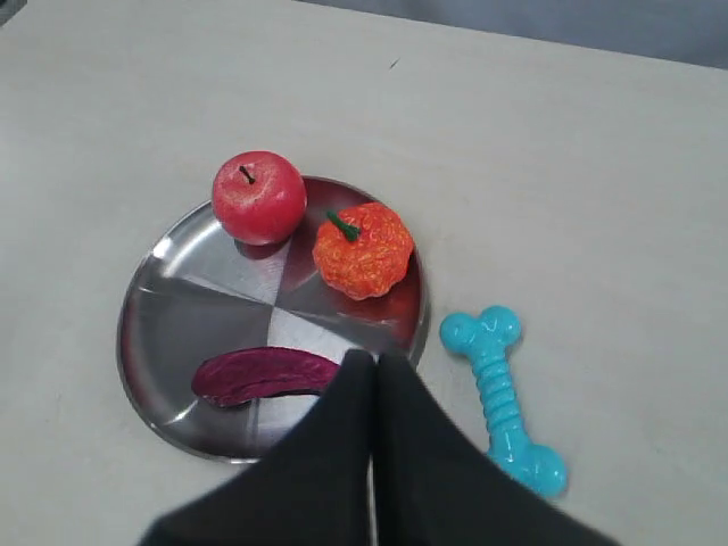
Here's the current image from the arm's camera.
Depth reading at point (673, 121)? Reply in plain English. Around 0.517 m.
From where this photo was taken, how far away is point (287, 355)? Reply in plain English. Its depth is about 0.424 m.
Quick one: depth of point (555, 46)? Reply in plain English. Estimated at 0.597 m.
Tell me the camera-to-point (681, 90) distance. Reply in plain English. The depth is 0.535 m.
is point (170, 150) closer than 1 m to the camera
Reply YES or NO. YES.
